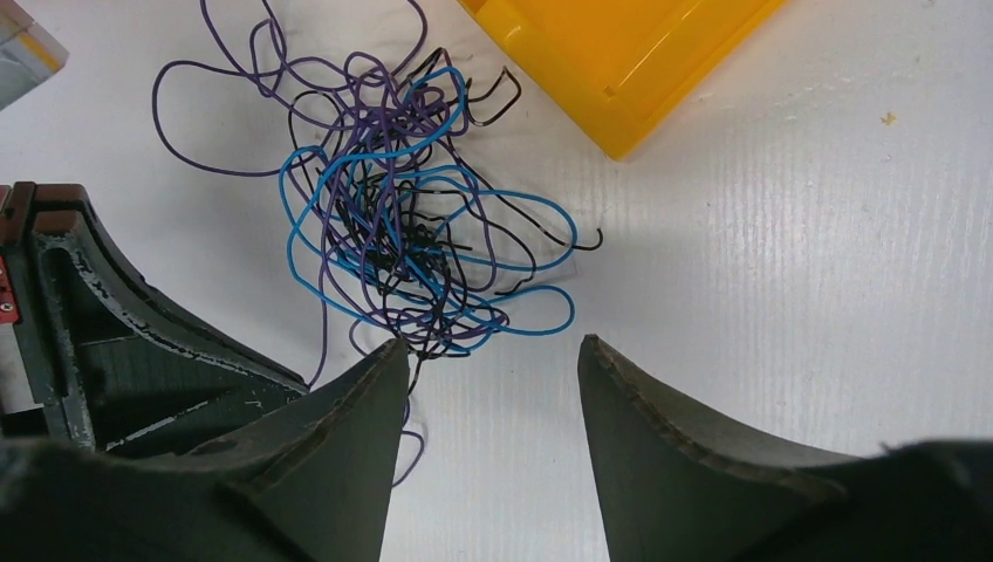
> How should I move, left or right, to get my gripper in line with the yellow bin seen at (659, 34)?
right
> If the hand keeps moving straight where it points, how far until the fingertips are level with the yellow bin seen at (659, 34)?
3.1 inches
